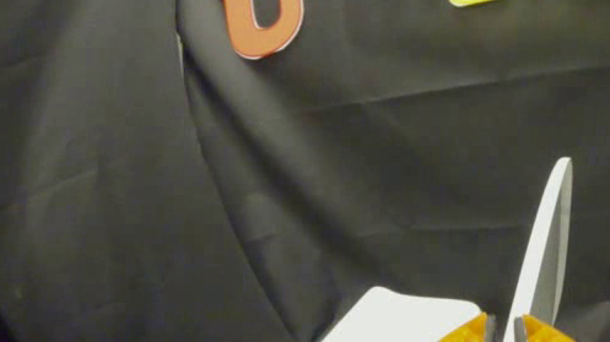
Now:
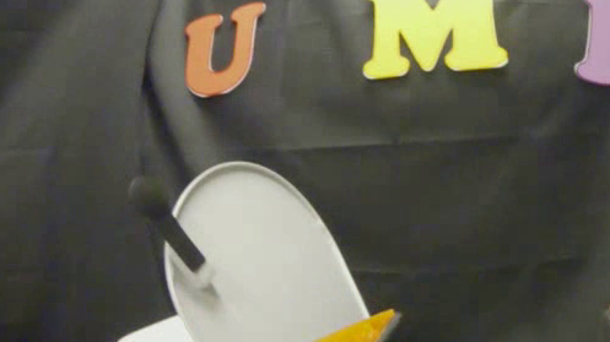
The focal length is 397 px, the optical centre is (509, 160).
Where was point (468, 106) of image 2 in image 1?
[587, 28]
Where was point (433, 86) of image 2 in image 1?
[542, 7]
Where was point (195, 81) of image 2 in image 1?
[243, 43]
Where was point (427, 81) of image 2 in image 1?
[533, 2]
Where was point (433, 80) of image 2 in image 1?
[541, 0]
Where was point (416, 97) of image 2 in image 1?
[522, 23]
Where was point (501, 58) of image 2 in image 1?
out of view
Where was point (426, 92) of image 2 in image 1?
[533, 16]
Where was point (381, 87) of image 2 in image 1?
[475, 15]
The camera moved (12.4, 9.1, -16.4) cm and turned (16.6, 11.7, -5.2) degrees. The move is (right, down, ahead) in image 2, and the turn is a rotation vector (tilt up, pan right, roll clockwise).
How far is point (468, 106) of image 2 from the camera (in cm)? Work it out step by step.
Match in image 1: (587, 28)
Lens distortion: too large to triangulate
Depth ≈ 101.5 cm
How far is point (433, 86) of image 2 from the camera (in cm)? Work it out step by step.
Match in image 1: (542, 7)
Lens distortion: too large to triangulate
Depth ≈ 101.1 cm
